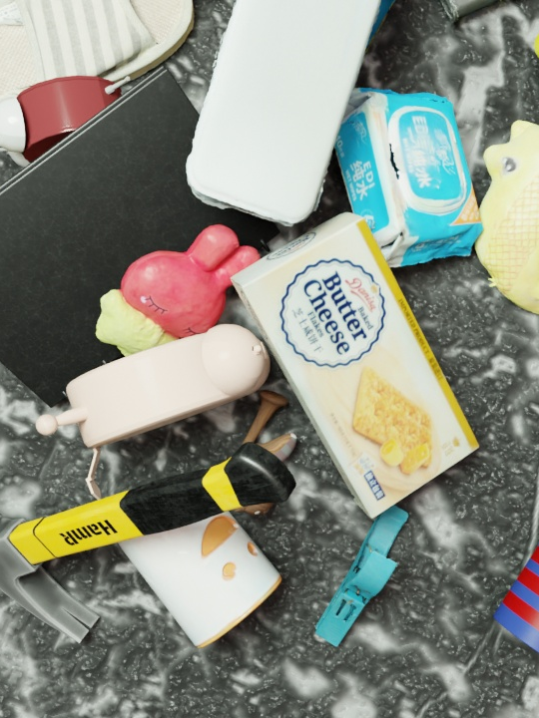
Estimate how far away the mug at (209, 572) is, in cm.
70.4
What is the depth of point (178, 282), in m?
0.67
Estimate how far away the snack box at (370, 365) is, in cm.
69.3
